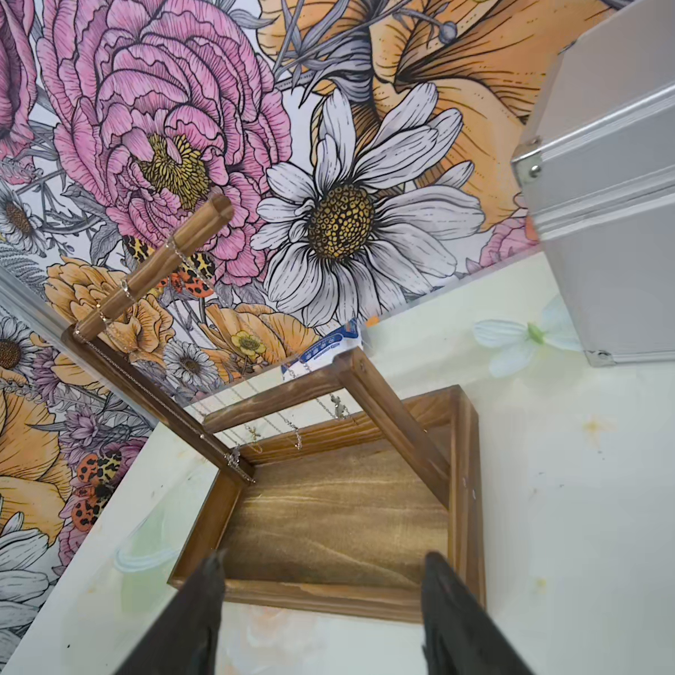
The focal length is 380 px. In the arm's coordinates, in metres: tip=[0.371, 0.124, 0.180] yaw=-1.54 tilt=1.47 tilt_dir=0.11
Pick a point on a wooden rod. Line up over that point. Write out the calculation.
Wooden rod: pixel (320, 381)
Going straight down, the gripper lands: below the picture
Offset right in the picture ≈ -0.025 m
Offset up in the picture ≈ 0.121 m
Picture right, in the arm's axes = (cos(yaw), sin(yaw)) = (cos(-1.54), sin(-1.54)) = (0.031, -1.000)
Picture up, in the arm's axes = (-sin(yaw), cos(yaw)) = (1.000, 0.031)
Move = offset right · picture right + offset up · picture up = -0.025 · (0.031, -1.000) + 0.121 · (1.000, 0.031) = (0.120, 0.029) m
New position = tip + move = (0.371, 0.124) + (0.120, 0.029) = (0.491, 0.153) m
Distance to move = √(0.120² + 0.029²) = 0.123 m
Lined up to begin with (within 0.02 m)? 0.123 ≥ 0.02, so no
